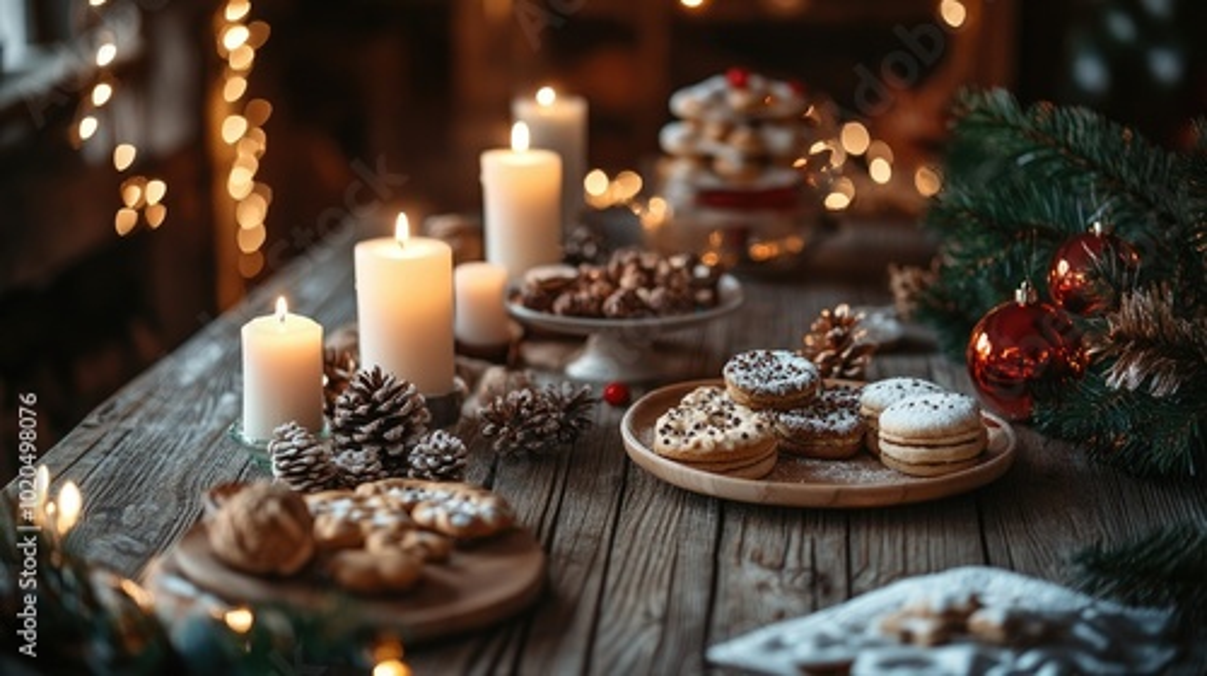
Of the glass cake stand at (626, 336) and the powdered sugar cookie at (933, 433), the shallower in depth is the powdered sugar cookie.
In camera coordinates, the tall white candle at (406, 307) has a depth of 1.78 metres.
The pine cone at (380, 416) lies at roughly 1.67 metres from the camera.
Point (532, 249) has a depth from the camera of 2.07 metres.
From the lens, point (645, 457) is about 1.65 metres away.
The camera is separated from the red christmas ornament at (1022, 353) by 1.75 metres.
